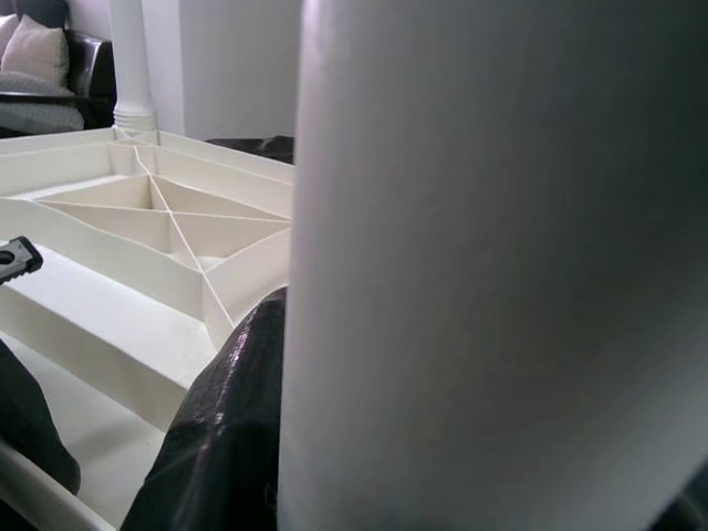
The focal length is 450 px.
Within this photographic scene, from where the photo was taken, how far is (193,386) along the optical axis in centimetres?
7.0

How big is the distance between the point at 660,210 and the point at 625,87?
0.045 ft

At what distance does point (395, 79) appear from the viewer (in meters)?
0.05

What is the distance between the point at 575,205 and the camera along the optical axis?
0.159 feet

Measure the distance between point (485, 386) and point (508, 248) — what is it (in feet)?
0.06

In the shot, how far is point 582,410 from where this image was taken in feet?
0.19

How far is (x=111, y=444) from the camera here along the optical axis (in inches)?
8.41

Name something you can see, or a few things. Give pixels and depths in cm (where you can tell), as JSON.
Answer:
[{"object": "cushion", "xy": [45, 54]}, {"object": "leg", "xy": [498, 266], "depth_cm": 5.2}]

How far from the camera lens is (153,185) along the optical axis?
1.442 feet

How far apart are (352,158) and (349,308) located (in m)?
0.02

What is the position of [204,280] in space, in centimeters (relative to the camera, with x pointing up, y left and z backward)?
(-1.2, 9.4, -28.1)

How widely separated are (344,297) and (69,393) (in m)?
0.24

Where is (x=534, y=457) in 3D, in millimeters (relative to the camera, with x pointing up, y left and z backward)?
(-27, -25, -61)

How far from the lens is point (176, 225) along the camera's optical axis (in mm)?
349

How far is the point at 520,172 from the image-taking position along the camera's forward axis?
49mm
